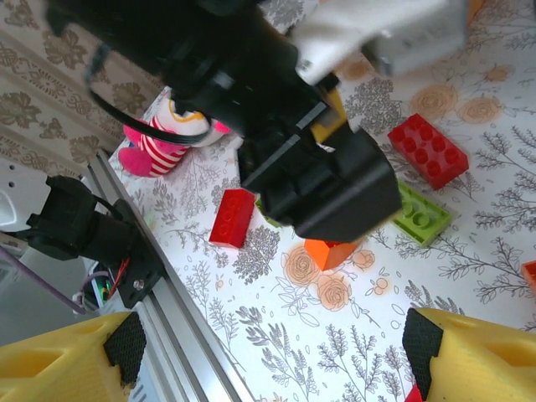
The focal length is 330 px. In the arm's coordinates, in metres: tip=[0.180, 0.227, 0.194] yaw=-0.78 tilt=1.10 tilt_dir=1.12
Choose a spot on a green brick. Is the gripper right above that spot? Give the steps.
Green brick: at (421, 219)
Where the gripper would land: (414, 369)
Offset right in the image ≈ 0.031 m
Offset up in the image ≈ 0.102 m
Image right, in the arm's axes = (cos(yaw), sin(yaw)) = (cos(-0.78), sin(-0.78)) = (0.711, -0.703)
Image up, in the arm's axes = (-sin(yaw), cos(yaw)) = (0.703, 0.711)
Move = offset right * image right + offset up * image up = 0.031 * (0.711, -0.703) + 0.102 * (0.703, 0.711) = (0.094, 0.051) m
Target = tip + move = (0.180, 0.227) + (0.094, 0.051) = (0.274, 0.278) m
Length of the move = sqrt(0.094^2 + 0.051^2) = 0.107 m
Lined up (within 0.02 m)? 0.107 >= 0.02, so no
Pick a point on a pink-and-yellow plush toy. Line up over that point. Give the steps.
Pink-and-yellow plush toy: at (149, 158)
Where the gripper would land: (414, 369)
Offset right in the image ≈ -0.279 m
Offset up in the image ≈ 0.275 m
Image right, in the arm's axes = (cos(yaw), sin(yaw)) = (cos(-0.78), sin(-0.78)) = (0.711, -0.703)
Image up, in the arm's axes = (-sin(yaw), cos(yaw)) = (0.703, 0.711)
Move = offset right * image right + offset up * image up = -0.279 * (0.711, -0.703) + 0.275 * (0.703, 0.711) = (-0.005, 0.392) m
Target = tip + move = (0.180, 0.227) + (-0.005, 0.392) = (0.175, 0.619) m
Length of the move = sqrt((-0.005)^2 + 0.392^2) = 0.392 m
Lined up to begin with (within 0.02 m)? 0.392 >= 0.02, so no
